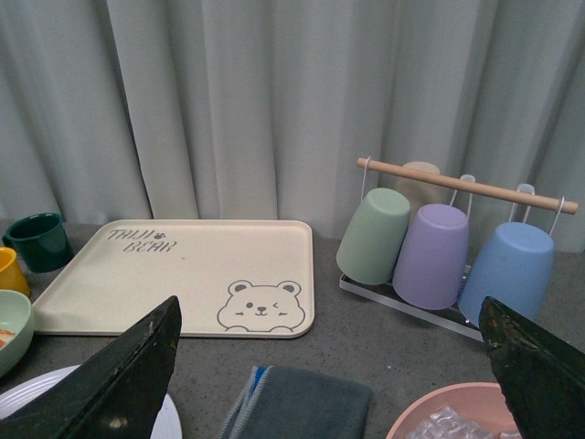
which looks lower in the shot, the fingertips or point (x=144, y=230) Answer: The fingertips.
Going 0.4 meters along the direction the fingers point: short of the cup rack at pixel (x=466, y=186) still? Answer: No.
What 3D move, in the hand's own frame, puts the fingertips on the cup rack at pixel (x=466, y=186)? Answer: 20.1 centimeters right, 11.0 centimeters down and 32.7 centimeters forward.
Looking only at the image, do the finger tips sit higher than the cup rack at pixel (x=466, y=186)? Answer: No.
